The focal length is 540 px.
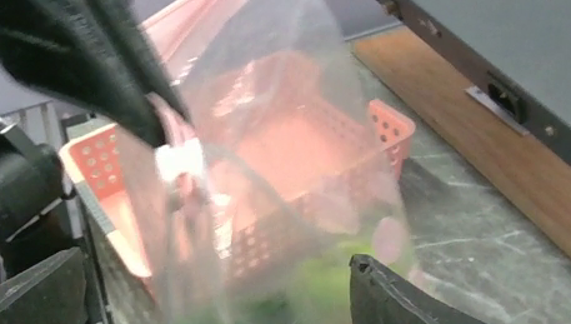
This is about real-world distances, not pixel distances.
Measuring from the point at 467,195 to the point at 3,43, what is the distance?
19.00 inches

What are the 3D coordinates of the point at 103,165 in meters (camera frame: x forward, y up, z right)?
(0.567, -0.004, -0.196)

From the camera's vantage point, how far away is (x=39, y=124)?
707 millimetres

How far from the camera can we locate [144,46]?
0.532 ft

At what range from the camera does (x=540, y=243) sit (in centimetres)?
51.8

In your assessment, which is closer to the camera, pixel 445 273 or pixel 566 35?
pixel 566 35

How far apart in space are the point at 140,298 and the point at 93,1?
379mm

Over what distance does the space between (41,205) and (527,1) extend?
0.39 meters

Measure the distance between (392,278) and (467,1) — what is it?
294mm

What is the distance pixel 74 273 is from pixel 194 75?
0.08m

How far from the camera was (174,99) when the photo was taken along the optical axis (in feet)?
0.54

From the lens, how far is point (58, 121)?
712mm

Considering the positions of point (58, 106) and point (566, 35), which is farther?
point (58, 106)

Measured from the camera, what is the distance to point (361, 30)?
2.896 feet

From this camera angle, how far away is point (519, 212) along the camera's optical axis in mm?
548

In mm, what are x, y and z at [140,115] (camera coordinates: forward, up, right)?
(160, 14, -44)

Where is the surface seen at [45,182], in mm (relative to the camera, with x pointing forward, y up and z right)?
(439, -16, -202)

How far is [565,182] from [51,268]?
0.55m

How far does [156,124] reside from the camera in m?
0.16

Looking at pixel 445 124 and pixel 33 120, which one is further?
pixel 33 120

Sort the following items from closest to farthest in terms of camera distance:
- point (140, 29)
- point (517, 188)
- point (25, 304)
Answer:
point (25, 304)
point (140, 29)
point (517, 188)

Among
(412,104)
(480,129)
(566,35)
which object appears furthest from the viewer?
(412,104)

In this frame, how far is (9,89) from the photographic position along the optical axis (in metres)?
0.71
